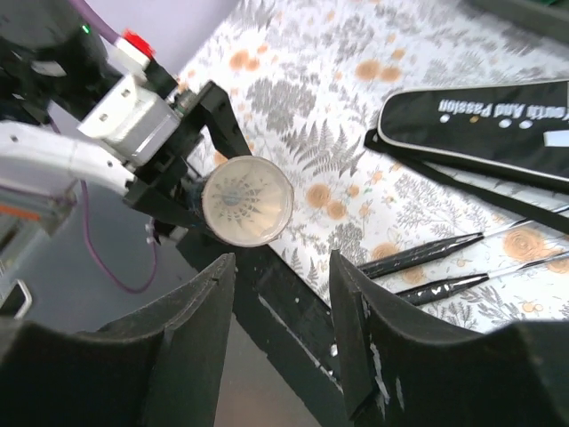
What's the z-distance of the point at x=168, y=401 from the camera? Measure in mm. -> 67 millimeters
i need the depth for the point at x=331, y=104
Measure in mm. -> 608 millimeters
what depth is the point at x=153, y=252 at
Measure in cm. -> 67.0 centimeters
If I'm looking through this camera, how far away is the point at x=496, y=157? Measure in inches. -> 18.0 inches
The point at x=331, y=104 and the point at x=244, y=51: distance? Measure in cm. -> 25.2 centimeters
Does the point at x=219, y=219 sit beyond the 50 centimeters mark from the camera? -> no
